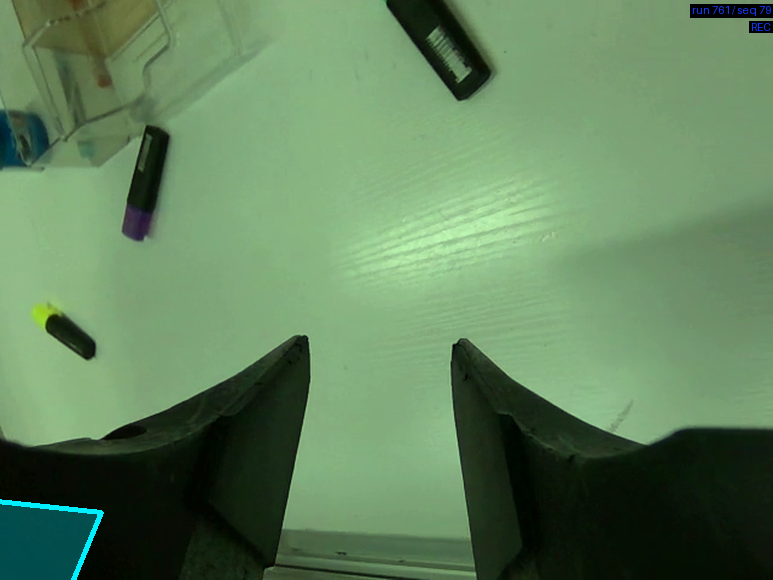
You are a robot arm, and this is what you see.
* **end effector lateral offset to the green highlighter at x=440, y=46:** Right: 1 inch
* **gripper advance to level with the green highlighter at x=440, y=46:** 7 inches
